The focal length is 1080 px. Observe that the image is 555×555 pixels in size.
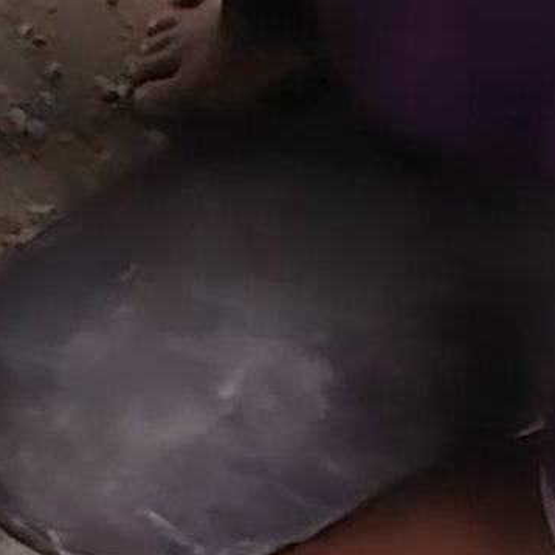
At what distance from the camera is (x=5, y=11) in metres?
0.776

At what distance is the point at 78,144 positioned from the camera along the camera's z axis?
76.7 centimetres

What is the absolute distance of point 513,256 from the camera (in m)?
0.377

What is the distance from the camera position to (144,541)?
0.376 meters

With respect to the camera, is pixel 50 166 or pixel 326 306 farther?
pixel 50 166

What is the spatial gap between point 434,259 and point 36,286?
5.40 inches

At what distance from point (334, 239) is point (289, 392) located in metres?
0.055

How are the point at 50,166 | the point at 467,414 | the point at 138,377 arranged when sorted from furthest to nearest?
1. the point at 50,166
2. the point at 467,414
3. the point at 138,377

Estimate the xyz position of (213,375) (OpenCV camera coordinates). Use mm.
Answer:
(-21, 32, 356)

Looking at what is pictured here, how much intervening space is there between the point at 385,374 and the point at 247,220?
0.234ft

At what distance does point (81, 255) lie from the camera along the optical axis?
0.374m

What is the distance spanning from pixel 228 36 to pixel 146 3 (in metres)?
0.098

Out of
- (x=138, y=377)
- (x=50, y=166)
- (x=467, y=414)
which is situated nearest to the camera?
(x=138, y=377)

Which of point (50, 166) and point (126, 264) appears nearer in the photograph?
point (126, 264)

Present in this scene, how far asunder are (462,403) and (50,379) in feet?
0.479

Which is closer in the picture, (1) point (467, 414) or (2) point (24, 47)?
(1) point (467, 414)

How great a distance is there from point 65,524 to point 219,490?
5.3 cm

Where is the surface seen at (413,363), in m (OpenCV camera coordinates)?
(0.047, 0.030, 0.379)

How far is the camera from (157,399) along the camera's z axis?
35.3 cm

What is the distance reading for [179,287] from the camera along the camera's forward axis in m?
0.360

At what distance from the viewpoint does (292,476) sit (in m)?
0.383

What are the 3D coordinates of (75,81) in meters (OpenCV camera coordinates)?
(-0.147, -0.142, 0.780)

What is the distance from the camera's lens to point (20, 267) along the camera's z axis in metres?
0.383
